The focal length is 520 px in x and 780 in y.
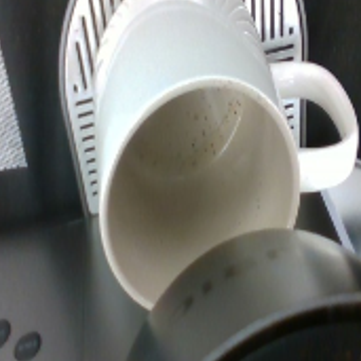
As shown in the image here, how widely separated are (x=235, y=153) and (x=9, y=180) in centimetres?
15.3

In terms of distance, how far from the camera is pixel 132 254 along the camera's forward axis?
10.55 inches

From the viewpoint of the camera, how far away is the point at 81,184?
0.340 m

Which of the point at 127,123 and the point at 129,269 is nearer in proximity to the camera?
the point at 127,123

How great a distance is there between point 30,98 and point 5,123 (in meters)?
0.021

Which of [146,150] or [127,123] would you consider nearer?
[127,123]

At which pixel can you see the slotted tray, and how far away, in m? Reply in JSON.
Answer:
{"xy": [81, 89], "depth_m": 0.310}

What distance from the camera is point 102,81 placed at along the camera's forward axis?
0.929ft

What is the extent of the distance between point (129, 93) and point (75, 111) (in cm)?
8.9

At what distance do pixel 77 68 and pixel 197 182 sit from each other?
85 millimetres

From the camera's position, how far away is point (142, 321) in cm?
28.5

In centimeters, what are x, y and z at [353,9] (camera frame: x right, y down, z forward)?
(11.1, -7.3, 33.5)

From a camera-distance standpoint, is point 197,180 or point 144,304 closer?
point 144,304

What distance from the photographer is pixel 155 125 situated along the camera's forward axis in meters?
0.318

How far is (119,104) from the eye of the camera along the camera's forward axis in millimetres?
240

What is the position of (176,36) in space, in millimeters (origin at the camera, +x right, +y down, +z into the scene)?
(-2, -45, 246)

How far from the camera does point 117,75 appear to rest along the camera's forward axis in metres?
0.260

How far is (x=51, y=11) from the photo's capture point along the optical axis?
312 millimetres

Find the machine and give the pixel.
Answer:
(292, 332)
